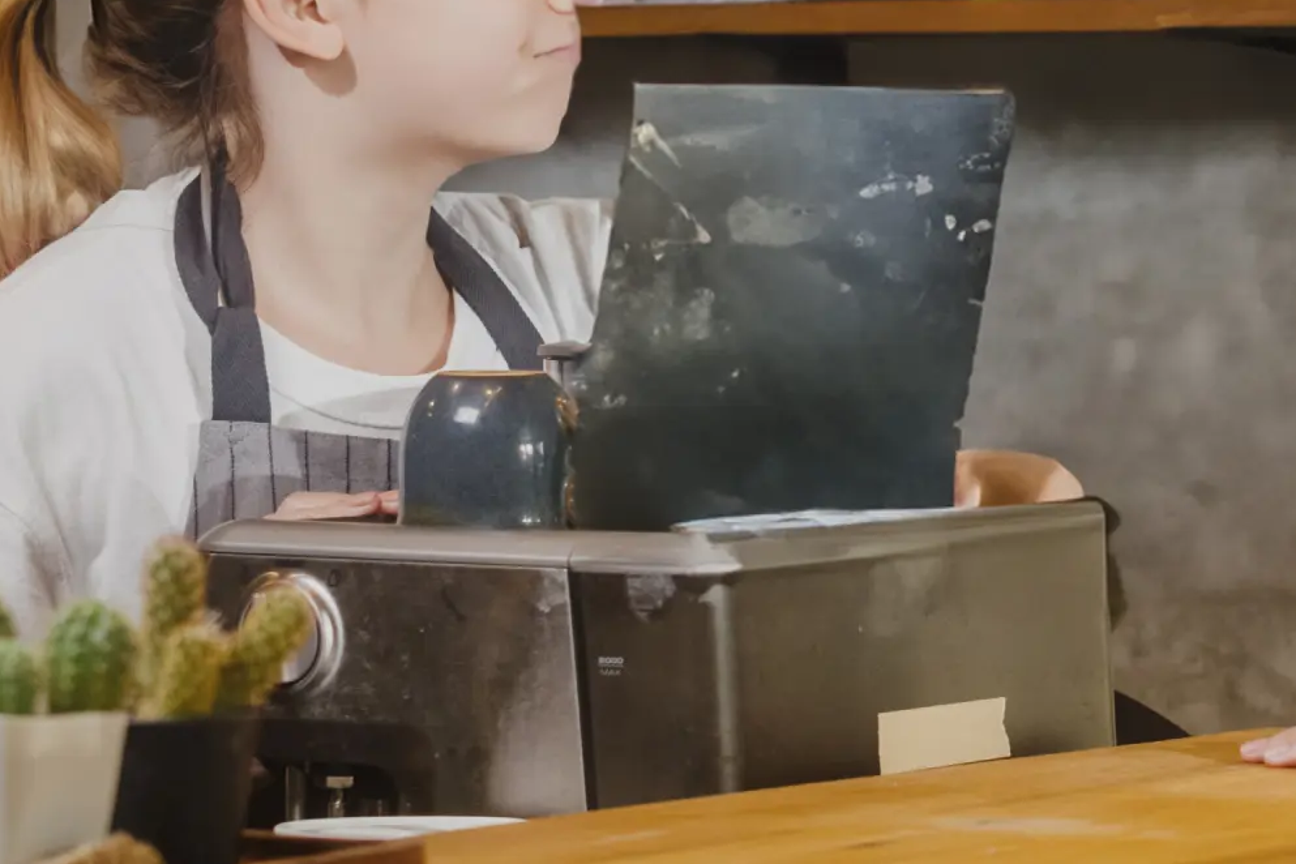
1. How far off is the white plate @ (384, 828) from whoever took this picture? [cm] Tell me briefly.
In this image, the depth of the white plate @ (384, 828) is roughly 181.5 cm.
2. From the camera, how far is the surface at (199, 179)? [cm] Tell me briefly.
From the lens, the surface at (199, 179) is about 237.2 cm away.
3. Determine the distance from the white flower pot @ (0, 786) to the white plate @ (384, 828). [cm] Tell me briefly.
As the crow flies, the white flower pot @ (0, 786) to the white plate @ (384, 828) is 28.2 cm.
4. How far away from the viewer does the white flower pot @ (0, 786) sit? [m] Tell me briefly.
The white flower pot @ (0, 786) sits 1.549 m from the camera.
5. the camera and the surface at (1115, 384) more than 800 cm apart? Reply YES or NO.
NO
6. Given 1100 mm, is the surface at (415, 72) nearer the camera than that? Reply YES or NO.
NO
